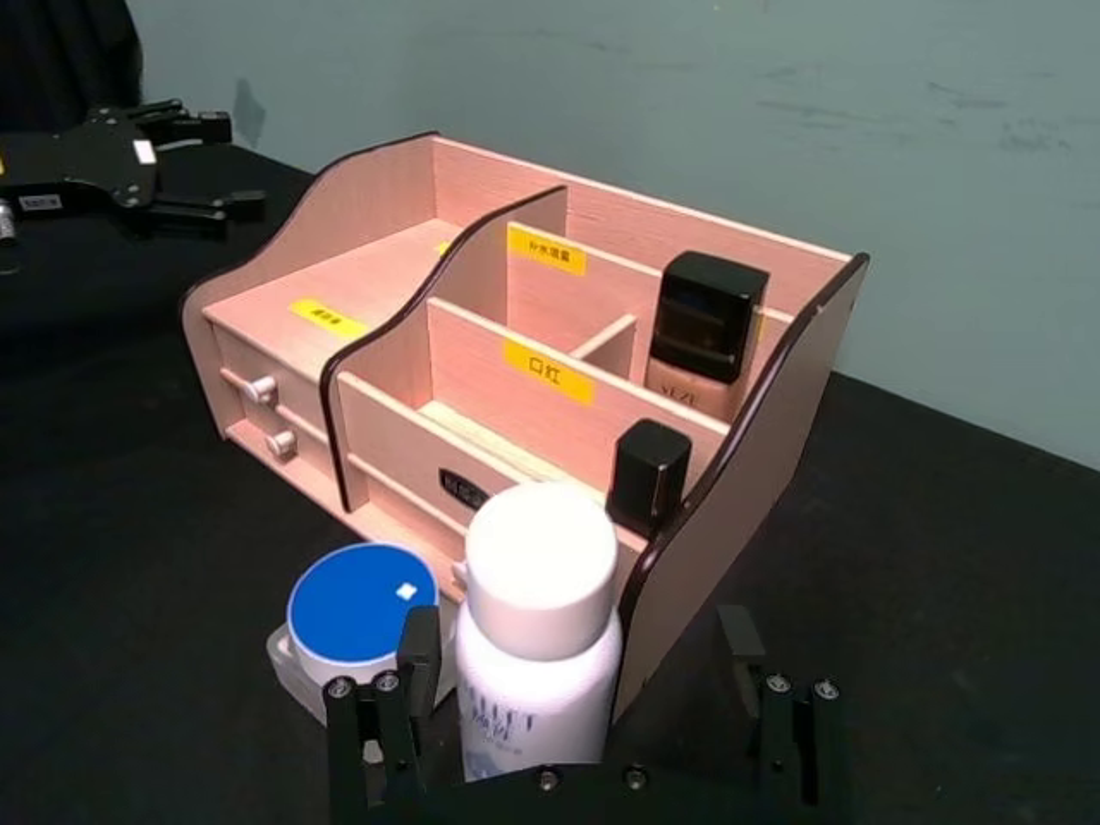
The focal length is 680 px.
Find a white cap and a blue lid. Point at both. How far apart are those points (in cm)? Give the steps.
White cap: pixel (540, 540), depth ≈ 15.5 cm
Blue lid: pixel (349, 605), depth ≈ 24.2 cm
Gap in the image plane ≈ 8.0 cm
Depth gap = 24.2 − 15.5 = 8.7 cm
Distance = √(gap in the image plane² + depth gap²) = √(8.0² + 8.7²) = 11.8 cm
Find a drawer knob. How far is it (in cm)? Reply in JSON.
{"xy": [284, 442], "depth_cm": 35.7}
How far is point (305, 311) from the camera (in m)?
0.35
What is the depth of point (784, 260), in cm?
31.9
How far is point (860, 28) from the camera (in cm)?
38.4
